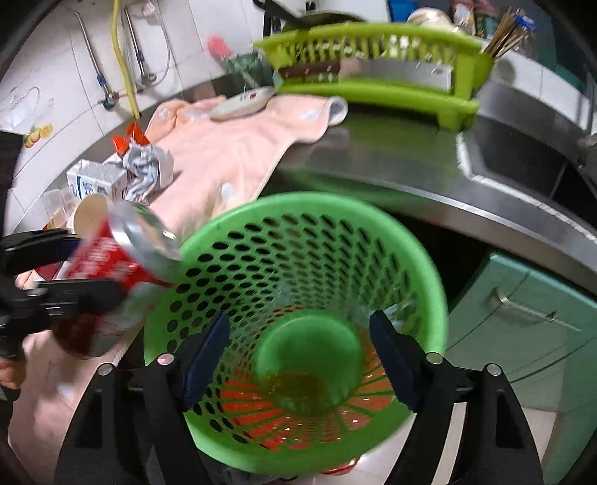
**Estimate depth: the spot at (131, 143). In inches, please. Answer in JSON.**
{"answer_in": 9.7}

**Compute the depth of the spot at (249, 145) in camera coordinates. In inches, please. Answer in JSON.**
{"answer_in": 11.5}

**In this picture, how far from the camera is the spot at (447, 238) (inches)? Answer in JSON.**
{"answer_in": 9.0}

**Estimate depth: the spot at (209, 336). In inches, please. Answer in JSON.**
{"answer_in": 3.5}

**does the spot at (320, 247) sit further than 7 inches away from the lens
Answer in JSON.**
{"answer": true}

**how far is the spot at (131, 143) from the spot at (447, 238) in real life
In inches, please. Answer in JSON.**
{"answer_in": 17.7}

